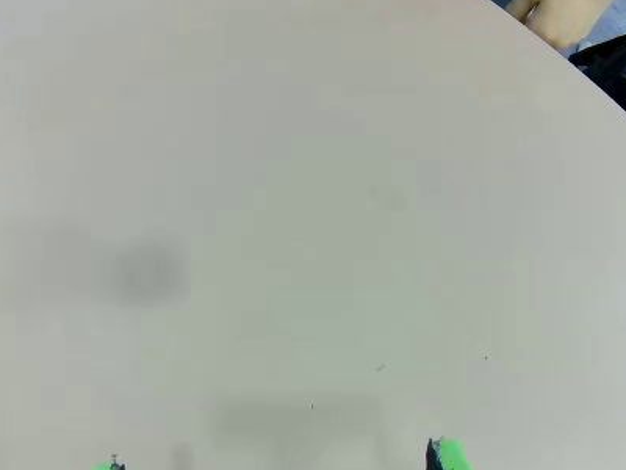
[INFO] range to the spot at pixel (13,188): 26.8 centimeters
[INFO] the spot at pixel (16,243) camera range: 26.2 centimeters
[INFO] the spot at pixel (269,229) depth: 26.7 centimeters
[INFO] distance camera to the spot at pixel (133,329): 25.5 centimeters
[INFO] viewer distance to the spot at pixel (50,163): 27.2 centimeters
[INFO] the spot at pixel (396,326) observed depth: 25.9 centimeters
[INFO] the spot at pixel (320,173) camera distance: 27.4 centimeters
